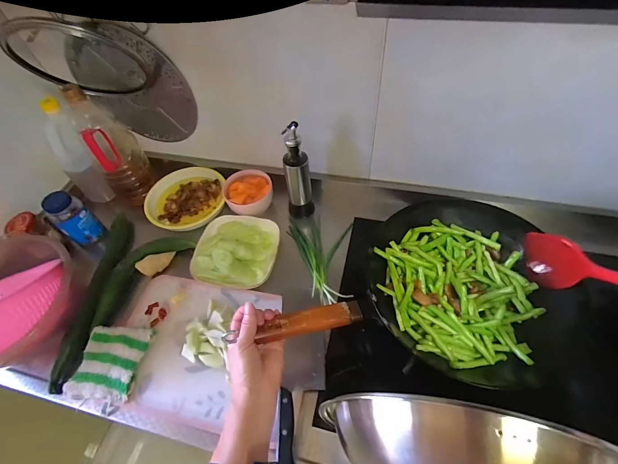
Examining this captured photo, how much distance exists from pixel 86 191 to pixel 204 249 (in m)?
0.376

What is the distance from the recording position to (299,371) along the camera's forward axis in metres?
0.544

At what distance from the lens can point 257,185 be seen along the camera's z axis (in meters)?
0.746

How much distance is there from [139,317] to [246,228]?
277 millimetres

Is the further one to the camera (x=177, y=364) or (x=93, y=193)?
(x=93, y=193)

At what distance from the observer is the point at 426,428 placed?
315mm

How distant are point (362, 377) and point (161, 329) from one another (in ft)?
1.363

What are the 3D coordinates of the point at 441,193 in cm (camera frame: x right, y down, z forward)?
(30.3, -8.9, 72.4)

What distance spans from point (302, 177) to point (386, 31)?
30.0 cm

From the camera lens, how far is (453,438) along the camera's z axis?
30.6cm

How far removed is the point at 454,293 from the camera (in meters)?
0.532

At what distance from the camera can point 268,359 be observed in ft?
1.305

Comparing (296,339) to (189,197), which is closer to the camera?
(296,339)

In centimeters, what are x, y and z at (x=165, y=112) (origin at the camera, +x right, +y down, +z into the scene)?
(-33.0, -27.5, 72.5)

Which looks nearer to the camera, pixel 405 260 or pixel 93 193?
pixel 405 260

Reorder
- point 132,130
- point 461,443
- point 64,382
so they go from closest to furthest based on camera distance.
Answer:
1. point 461,443
2. point 64,382
3. point 132,130

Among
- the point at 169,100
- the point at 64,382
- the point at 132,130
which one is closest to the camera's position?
the point at 64,382

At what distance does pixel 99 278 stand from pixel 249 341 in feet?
1.556

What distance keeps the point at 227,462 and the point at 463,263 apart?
1.520 ft

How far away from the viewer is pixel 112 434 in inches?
44.40

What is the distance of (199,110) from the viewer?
70.2 cm

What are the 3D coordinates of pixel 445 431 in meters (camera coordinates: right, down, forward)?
(0.134, 0.196, 0.309)

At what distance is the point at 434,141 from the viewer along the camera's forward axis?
66.9 cm
